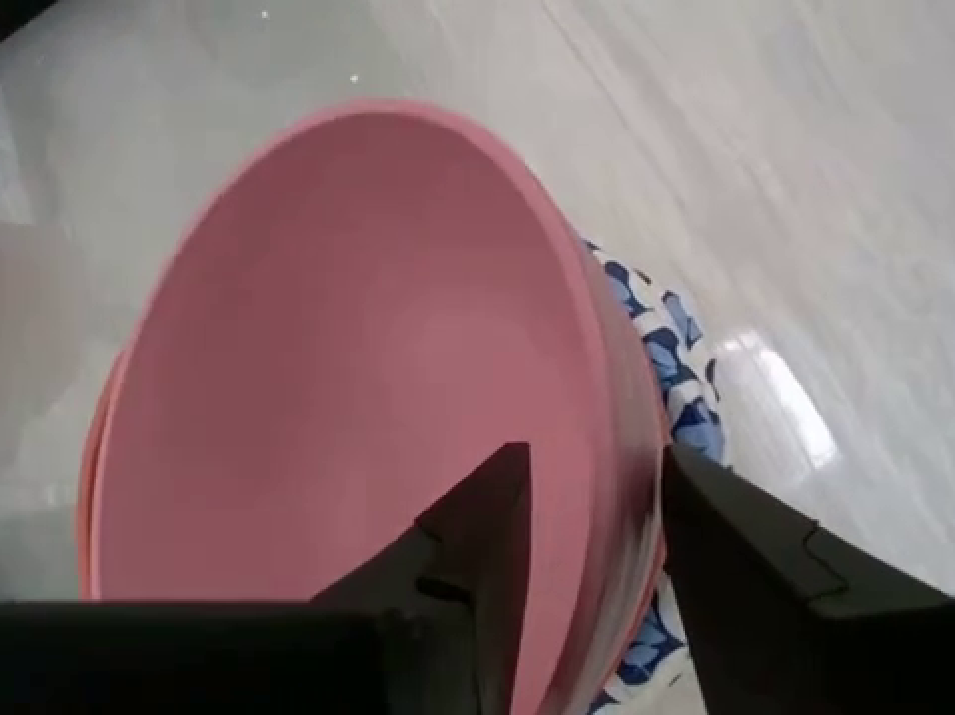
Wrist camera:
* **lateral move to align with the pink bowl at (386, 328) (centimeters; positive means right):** -5
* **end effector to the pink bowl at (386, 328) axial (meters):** 0.07
